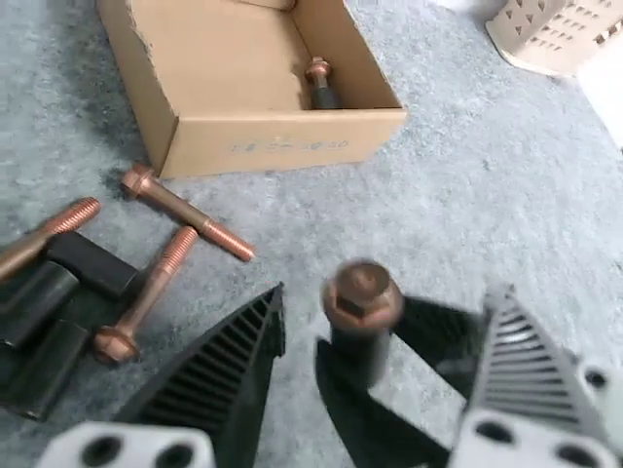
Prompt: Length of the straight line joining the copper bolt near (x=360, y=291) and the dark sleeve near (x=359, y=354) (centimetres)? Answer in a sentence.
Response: My estimate is 2.0 cm.

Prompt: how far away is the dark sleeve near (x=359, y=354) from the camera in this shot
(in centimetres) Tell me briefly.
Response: 11.6 cm, roughly.

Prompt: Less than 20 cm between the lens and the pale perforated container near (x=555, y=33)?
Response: No.

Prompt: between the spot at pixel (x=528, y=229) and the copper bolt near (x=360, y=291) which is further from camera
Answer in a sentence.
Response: That would be the spot at pixel (x=528, y=229).

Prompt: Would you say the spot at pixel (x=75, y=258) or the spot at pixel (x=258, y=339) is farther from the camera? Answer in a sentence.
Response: It's the spot at pixel (x=75, y=258).

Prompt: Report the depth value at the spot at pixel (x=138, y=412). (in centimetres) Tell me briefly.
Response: 8.2 cm, roughly.

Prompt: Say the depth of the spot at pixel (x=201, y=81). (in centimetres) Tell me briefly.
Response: Around 28.0 cm.

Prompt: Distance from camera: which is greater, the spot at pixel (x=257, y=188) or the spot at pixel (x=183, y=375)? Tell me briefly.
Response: Probably the spot at pixel (x=257, y=188).

